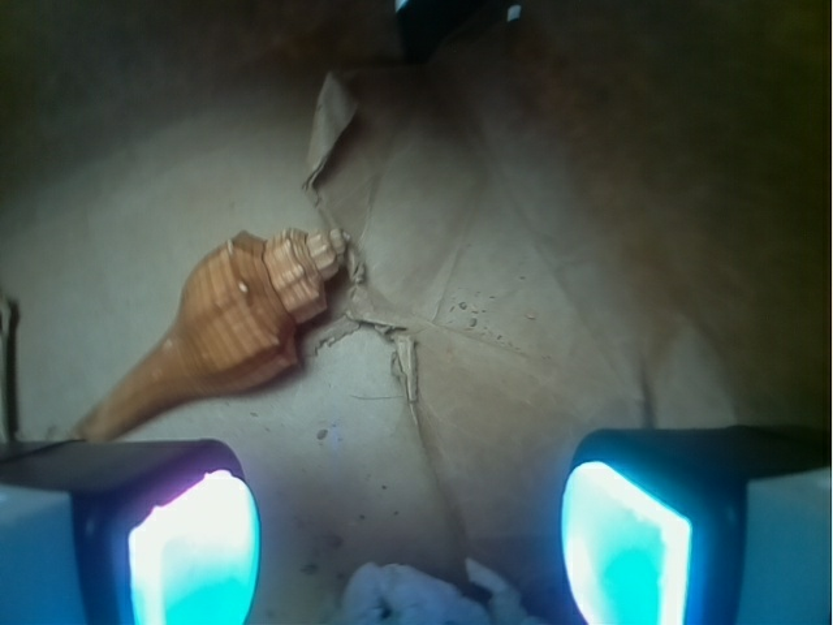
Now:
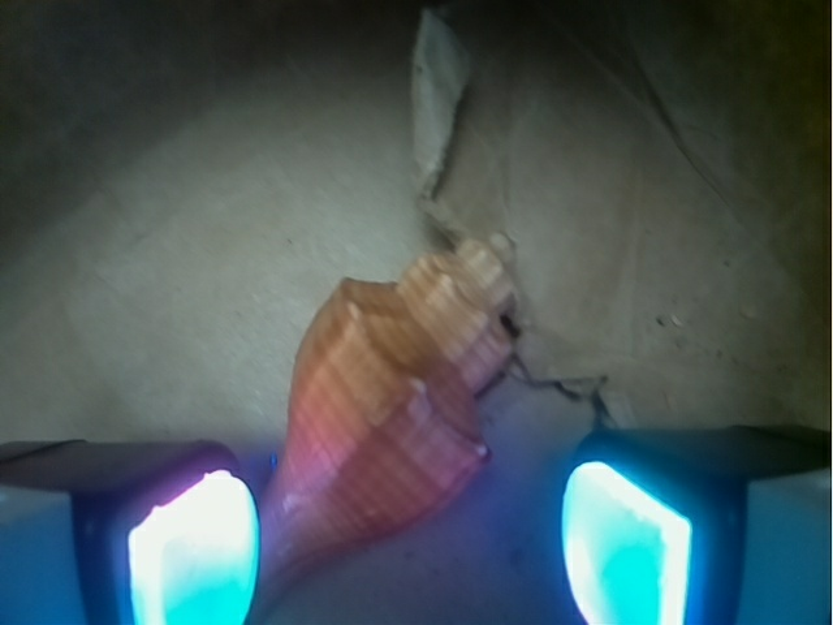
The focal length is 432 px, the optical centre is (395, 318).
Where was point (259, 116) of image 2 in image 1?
[234, 122]
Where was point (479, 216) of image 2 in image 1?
[352, 211]
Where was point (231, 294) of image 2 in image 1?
[188, 228]
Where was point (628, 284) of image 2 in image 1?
[442, 275]
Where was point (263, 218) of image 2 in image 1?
[221, 185]
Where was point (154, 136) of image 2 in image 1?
[166, 121]
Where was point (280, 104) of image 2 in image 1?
[249, 117]
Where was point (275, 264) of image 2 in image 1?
[220, 216]
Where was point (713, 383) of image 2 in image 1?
[487, 354]
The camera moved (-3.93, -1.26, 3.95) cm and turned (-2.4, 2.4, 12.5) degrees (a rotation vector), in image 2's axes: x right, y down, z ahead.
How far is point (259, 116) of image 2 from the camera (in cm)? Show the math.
Match in image 1: (234, 122)
Lens distortion: small
With the camera's turn undone = (234, 122) rotated by (2.4, -2.4, -12.5) degrees = (168, 139)
Parallax in x = 168 - 259 = -91 px
Pixels from centre = 168 - 395 = -227 px
Depth = (focal length · move right - pixels from centre · move ahead) / parallax = (432 · (-3.93) - (-227) · 3.95) / (-91) = (-1697.76 - (-896.65)) / (-91) = -801.11 / (-91) = 8.8 cm
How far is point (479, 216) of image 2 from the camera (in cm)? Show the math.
Match in image 1: (352, 211)
Lens distortion: small
With the camera's turn undone = (352, 211) rotated by (2.4, -2.4, -12.5) degrees = (309, 205)
Parallax in x = 309 - 479 = -170 px
Pixels from centre = 309 - 395 = -86 px
Depth = (focal length · move right - pixels from centre · move ahead) / parallax = (432 · (-3.93) - (-86) · 3.95) / (-170) = (-1697.76 - (-339.7)) / (-170) = -1358.06 / (-170) = 8.0 cm
